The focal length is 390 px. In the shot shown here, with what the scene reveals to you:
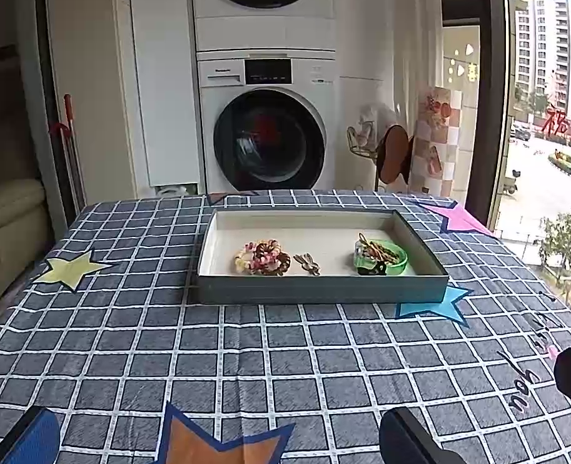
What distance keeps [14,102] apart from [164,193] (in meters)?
0.890

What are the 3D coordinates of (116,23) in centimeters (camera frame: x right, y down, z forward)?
(-55.5, -78.1, 115.2)

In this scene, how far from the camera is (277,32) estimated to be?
1515 mm

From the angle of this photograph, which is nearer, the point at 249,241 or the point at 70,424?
the point at 70,424

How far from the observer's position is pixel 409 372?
1.084 feet

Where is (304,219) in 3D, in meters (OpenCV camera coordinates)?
(0.031, -0.020, 0.612)

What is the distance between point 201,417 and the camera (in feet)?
0.904

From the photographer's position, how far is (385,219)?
0.620 m

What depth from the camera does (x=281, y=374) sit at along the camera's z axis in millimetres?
323

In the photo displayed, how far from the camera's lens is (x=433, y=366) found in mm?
337

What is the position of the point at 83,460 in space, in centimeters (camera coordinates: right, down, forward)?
(-14.7, 16.8, 22.1)

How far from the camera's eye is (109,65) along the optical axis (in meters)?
1.204

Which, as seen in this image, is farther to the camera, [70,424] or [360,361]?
[360,361]

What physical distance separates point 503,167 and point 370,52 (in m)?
0.777

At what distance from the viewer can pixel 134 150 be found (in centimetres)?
143.1

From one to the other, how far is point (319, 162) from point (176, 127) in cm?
65.4

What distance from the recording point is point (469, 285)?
0.480 meters

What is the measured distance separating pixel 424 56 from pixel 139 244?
1.432m

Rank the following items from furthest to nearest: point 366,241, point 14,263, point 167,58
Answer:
point 167,58 → point 14,263 → point 366,241

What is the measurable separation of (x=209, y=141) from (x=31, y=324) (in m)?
1.406

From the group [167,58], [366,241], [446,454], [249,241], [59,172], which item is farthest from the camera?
[167,58]

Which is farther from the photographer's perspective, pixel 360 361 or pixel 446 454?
pixel 360 361

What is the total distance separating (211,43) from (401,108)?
34.51 inches
